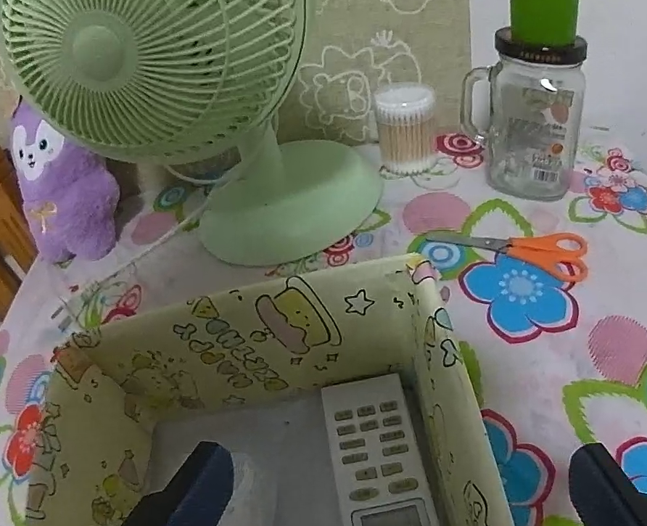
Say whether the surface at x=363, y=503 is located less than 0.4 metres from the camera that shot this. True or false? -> true
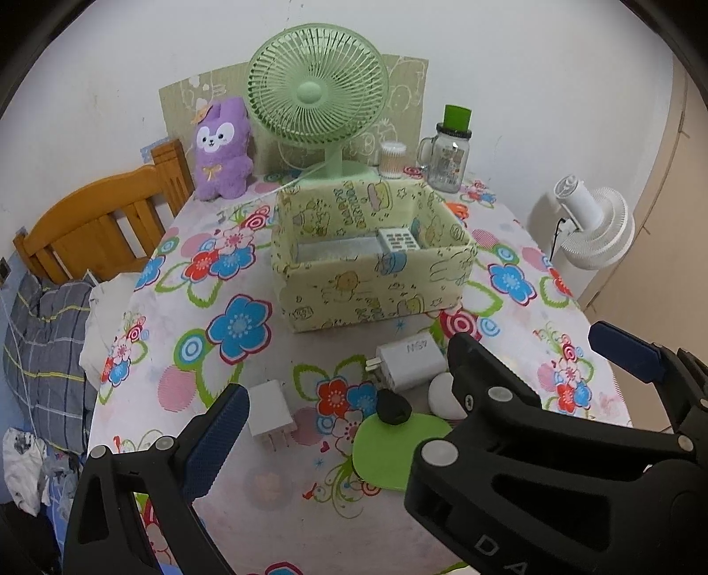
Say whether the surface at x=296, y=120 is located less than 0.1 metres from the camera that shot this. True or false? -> false
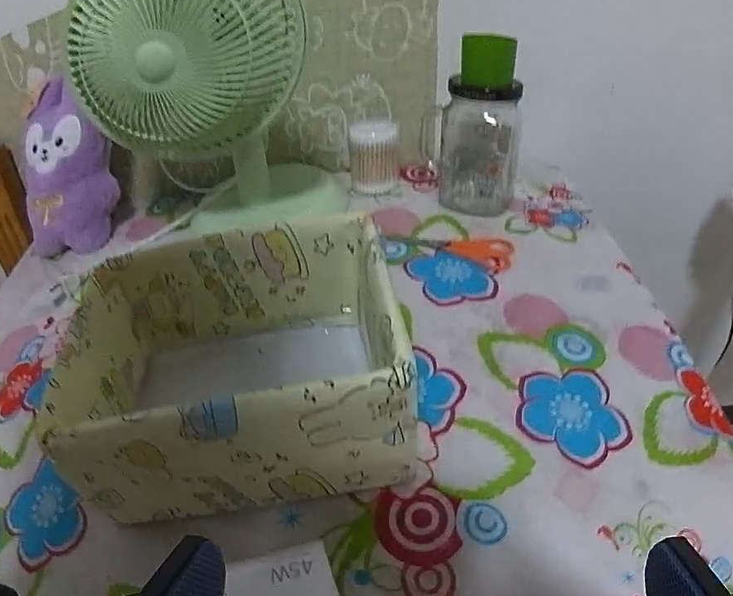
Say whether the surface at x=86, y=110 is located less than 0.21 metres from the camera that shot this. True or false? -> false
